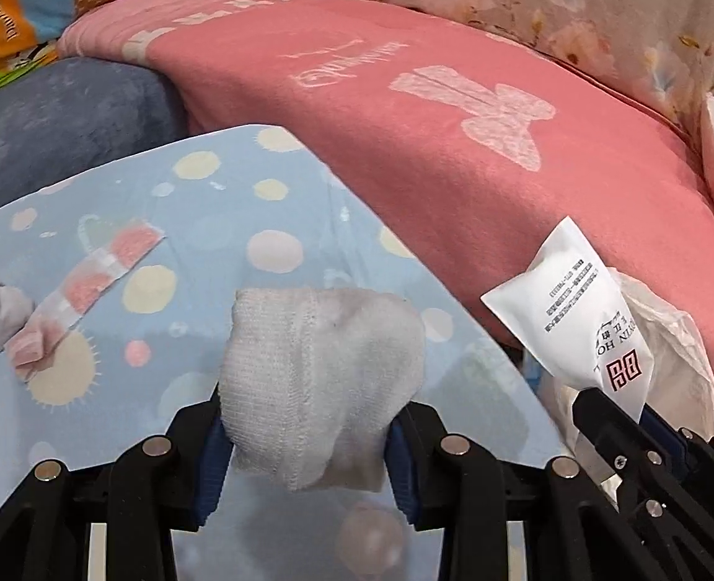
What's the depth to the point at (571, 214)?
=> The point at (571, 214) sits about 358 mm away.
What is the distance between the camera and the bunched white sock at pixel (322, 373)?
=> It's roughly 89 mm from the lens.
How far does the camera sit from the point at (235, 152)?
=> Around 380 mm.
How far back from the lens is the spotted blue tabletop at pixel (12, 429)?
=> It's roughly 169 mm from the lens.
Which has the lower depth value, the point at (326, 154) or the point at (559, 235)?
=> The point at (559, 235) sits closer.
How far is the point at (210, 273) from me, looking through this camera?
=> Depth: 279 mm.
Next, the distance between the bunched white sock at pixel (322, 373) and the spotted blue tabletop at pixel (12, 429).
=> About 251 mm apart.
Camera-to-point at (97, 74) range?
=> Roughly 504 mm.
